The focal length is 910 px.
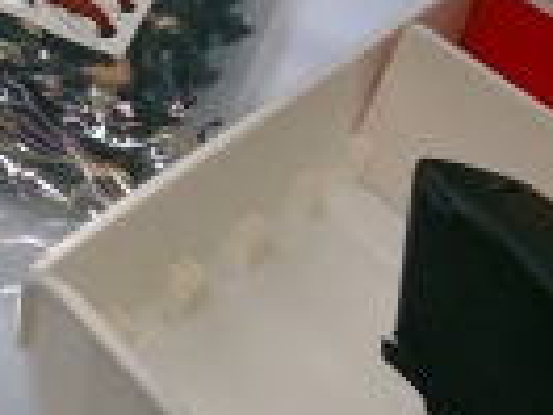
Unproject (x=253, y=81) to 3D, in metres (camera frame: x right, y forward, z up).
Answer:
(-0.009, 0.317, 0.043)

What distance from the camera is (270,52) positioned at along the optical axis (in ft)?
1.075

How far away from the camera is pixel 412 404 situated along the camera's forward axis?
24.8 centimetres

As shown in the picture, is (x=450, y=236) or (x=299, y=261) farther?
(x=299, y=261)

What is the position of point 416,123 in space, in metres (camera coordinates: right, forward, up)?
(0.037, 0.263, 0.023)

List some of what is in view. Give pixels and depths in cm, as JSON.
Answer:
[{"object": "white tray", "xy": [240, 291], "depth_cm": 25.6}]

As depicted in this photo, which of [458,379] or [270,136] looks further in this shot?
[270,136]

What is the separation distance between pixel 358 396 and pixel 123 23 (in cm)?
13.3

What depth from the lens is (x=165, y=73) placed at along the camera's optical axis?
28.2 cm

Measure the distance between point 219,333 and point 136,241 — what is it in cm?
4.7

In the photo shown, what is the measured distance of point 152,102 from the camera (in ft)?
0.895

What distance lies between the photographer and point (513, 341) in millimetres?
88

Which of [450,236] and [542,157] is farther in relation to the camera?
[542,157]

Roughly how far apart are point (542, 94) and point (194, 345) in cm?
11.6

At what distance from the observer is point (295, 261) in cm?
26.7

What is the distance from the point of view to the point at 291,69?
32.4 centimetres

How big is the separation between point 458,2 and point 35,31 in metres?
0.126

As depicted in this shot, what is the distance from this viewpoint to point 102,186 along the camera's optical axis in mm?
253
